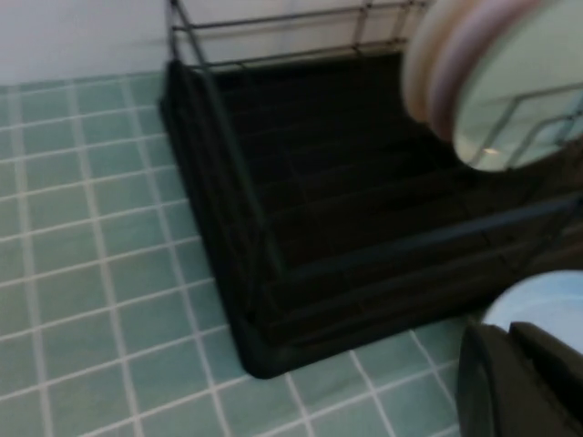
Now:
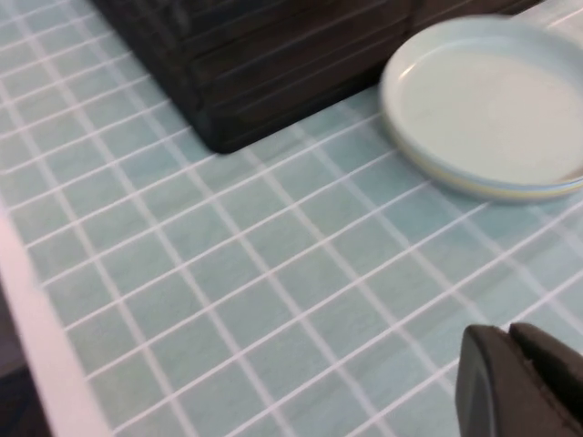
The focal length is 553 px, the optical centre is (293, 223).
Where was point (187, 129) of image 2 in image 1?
[224, 328]
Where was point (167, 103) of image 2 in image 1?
[210, 282]
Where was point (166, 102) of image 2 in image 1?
[209, 281]
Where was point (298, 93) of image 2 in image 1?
[367, 318]
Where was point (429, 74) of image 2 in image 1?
hidden
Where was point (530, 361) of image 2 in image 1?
on the gripper
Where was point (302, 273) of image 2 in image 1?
out of view
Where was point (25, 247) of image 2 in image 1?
out of view
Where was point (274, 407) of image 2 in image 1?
out of view
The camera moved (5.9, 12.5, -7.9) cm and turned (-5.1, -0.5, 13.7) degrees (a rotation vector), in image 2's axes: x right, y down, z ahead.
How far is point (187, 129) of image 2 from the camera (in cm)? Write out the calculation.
Match in image 1: (224, 328)
Lens distortion: small
Without the rotation = (224, 328) rotated by (5.1, 0.5, -13.7) degrees = (250, 291)
Disparity in y = 291 - 129 = 162 px
Pixels from centre = 291 - 223 = 68 px
Depth = (focal length * move down - pixels from centre * move ahead) / disparity = (553 * 12.5 - 68 * (-7.9)) / 162 = (6912.5 - (-537.2)) / 162 = 7449.7 / 162 = 46.0 cm
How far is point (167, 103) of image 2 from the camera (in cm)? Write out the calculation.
Match in image 1: (210, 282)
Lens distortion: small
Without the rotation = (210, 282) rotated by (5.1, 0.5, -13.7) degrees = (226, 250)
Disparity in y = 250 - 103 = 147 px
Pixels from centre = 250 - 223 = 27 px
Depth = (focal length * move down - pixels from centre * move ahead) / disparity = (553 * 12.5 - 27 * (-7.9)) / 147 = (6912.5 - (-213.3)) / 147 = 7125.8 / 147 = 48.5 cm
